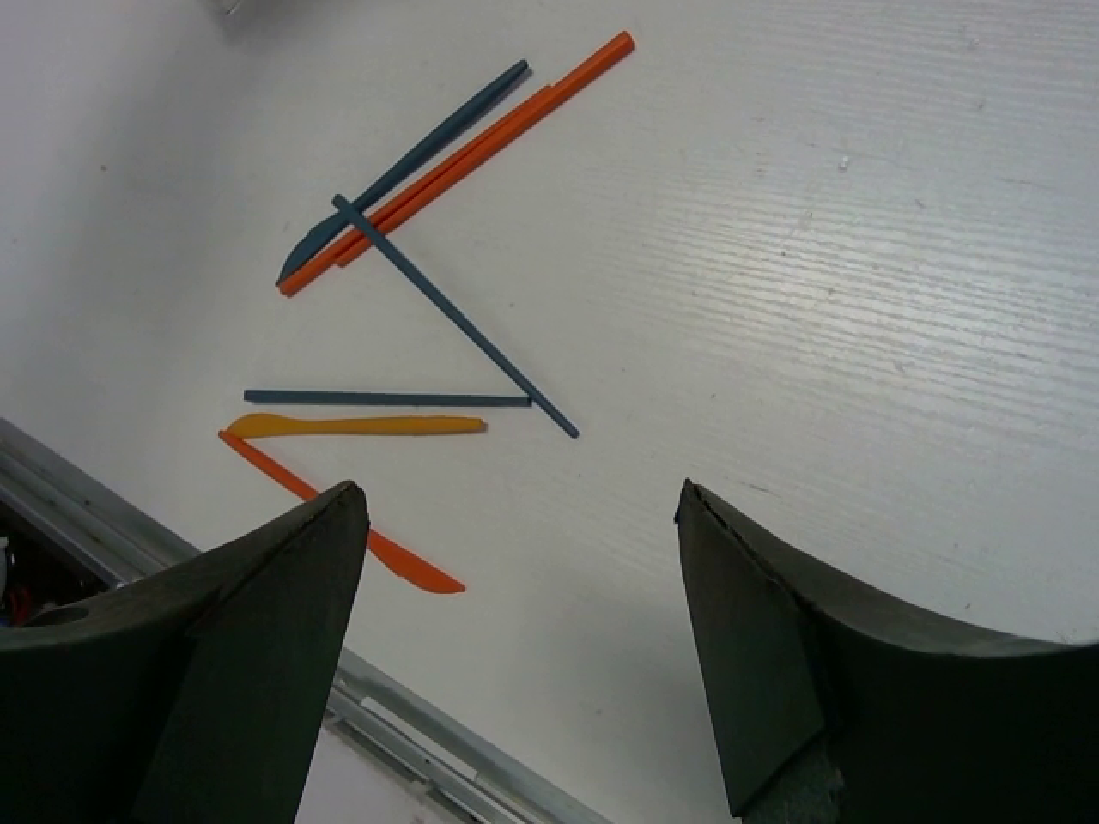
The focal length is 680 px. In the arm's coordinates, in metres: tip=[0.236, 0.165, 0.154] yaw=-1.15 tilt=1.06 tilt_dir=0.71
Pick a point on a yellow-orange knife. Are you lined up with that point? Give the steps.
Yellow-orange knife: pixel (261, 424)
Spot straight below the gripper: (692, 494)
Offset right in the picture: about -0.252 m
Offset up in the picture: about 0.038 m
Picture right, in the arm's axes = (cos(yaw), sin(yaw)) = (cos(-1.15), sin(-1.15)) = (0.408, -0.913)
Picture up, in the arm's axes = (-sin(yaw), cos(yaw)) = (0.913, 0.408)
Move = offset right * picture right + offset up * picture up = -0.252 * (0.408, -0.913) + 0.038 * (0.913, 0.408) = (-0.068, 0.246) m
New position = tip + move = (0.236, 0.165) + (-0.068, 0.246) = (0.168, 0.411) m
Distance to move = sqrt((-0.068)^2 + 0.246^2) = 0.255 m
Lined up (within 0.02 m)? 0.255 >= 0.02, so no
